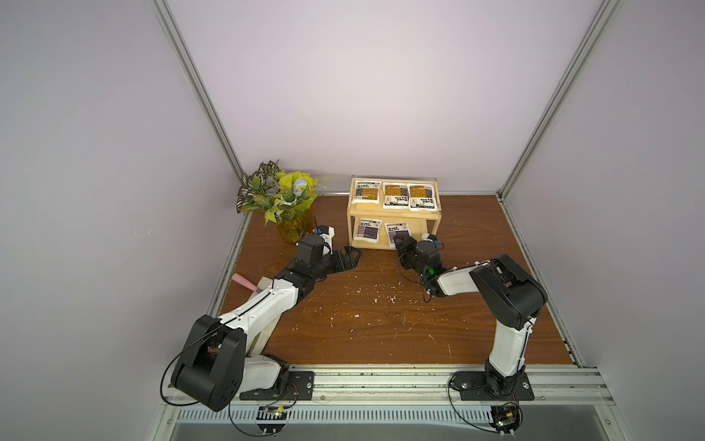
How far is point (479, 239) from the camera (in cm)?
108.7
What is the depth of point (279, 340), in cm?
84.6
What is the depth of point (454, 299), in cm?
72.5
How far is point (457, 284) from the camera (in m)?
0.669
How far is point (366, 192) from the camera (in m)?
0.928
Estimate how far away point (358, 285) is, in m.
0.956
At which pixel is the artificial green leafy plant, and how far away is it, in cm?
(268, 189), 101.9 cm
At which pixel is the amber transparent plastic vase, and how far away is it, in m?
(292, 225), 1.079 m
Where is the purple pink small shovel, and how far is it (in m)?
(244, 281), 0.946 m
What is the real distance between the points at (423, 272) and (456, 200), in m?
0.589
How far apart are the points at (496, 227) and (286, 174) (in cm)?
88.8
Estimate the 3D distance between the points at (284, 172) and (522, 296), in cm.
84.3
